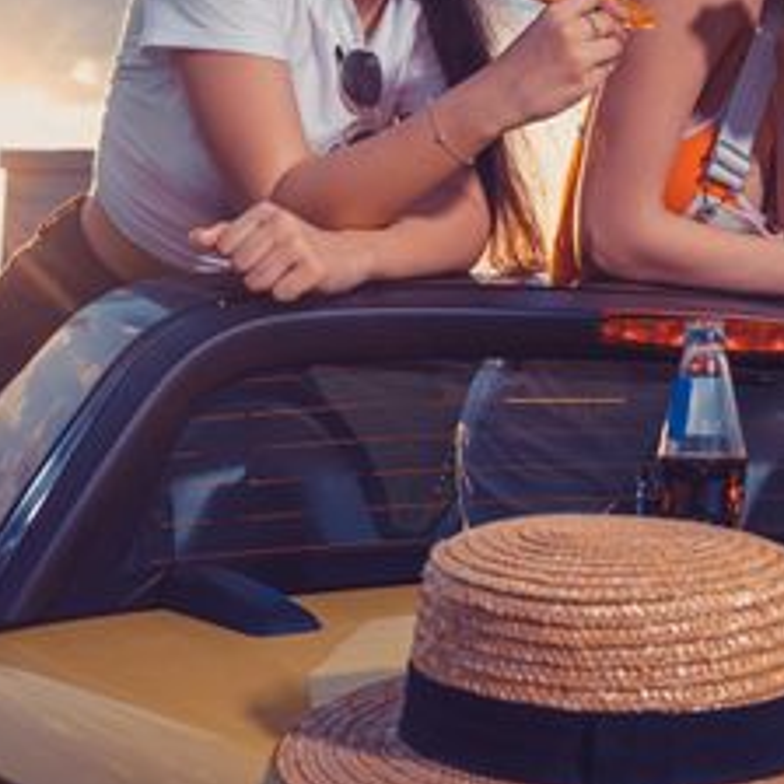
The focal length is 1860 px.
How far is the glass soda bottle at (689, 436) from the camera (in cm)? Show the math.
Opposite edges: (718, 321), (687, 519)
Physical span ≈ 24.1 cm
Span in pixels = √((718 − 687)² + (519 − 321)²) = 200 px
Depth = focal length × physical span / span in pixels = 1860 × 24.1 / 200 = 224.1 cm
